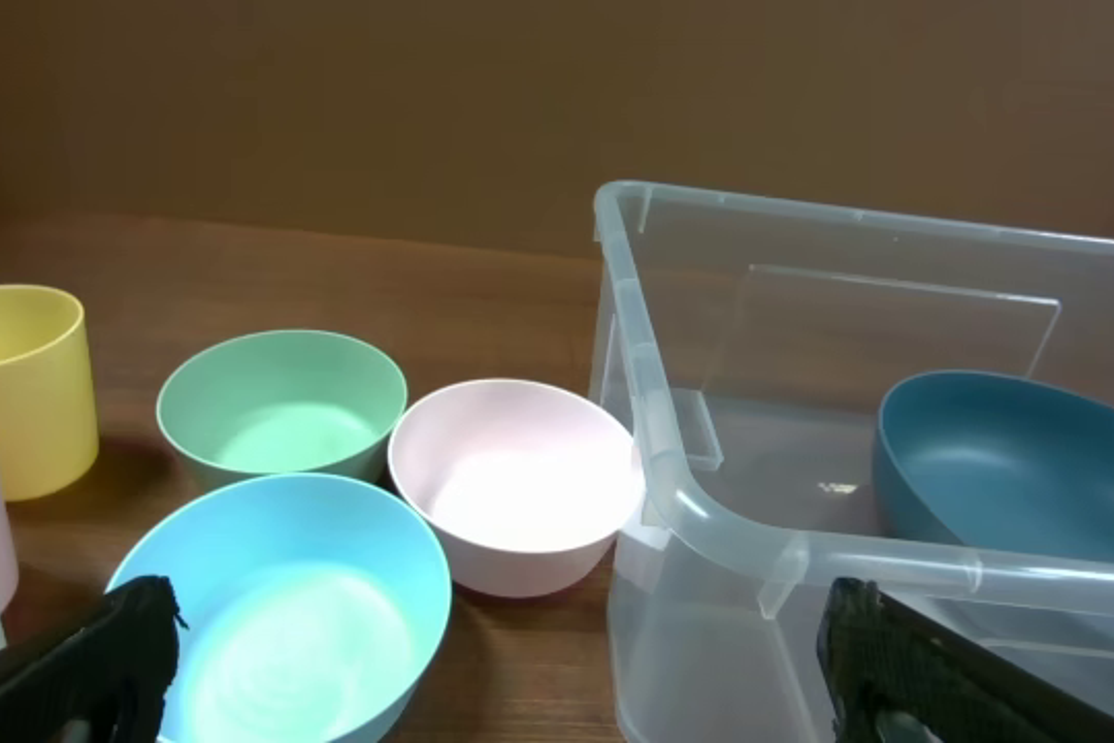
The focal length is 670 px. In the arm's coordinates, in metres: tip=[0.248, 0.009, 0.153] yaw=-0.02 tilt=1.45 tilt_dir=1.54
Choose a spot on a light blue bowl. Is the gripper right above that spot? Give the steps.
Light blue bowl: at (287, 607)
Going straight down, the gripper lands: below the image
Gap right in the image ≈ -0.073 m
Gap up in the image ≈ 0.120 m
Image right, in the arm's axes = (cos(yaw), sin(yaw)) = (cos(-0.02), sin(-0.02)) = (1.000, -0.020)
Image up, in the arm's axes = (-sin(yaw), cos(yaw)) = (0.020, 1.000)
Move = gap right · image right + gap up · image up = -0.073 · (1.000, -0.020) + 0.120 · (0.020, 1.000) = (-0.071, 0.121) m
Target = tip + move = (0.248, 0.009) + (-0.071, 0.121) = (0.177, 0.130) m
Distance to move = √((-0.071)² + 0.121²) = 0.140 m
Lined up (within 0.02 m)? 0.140 ≥ 0.02, so no
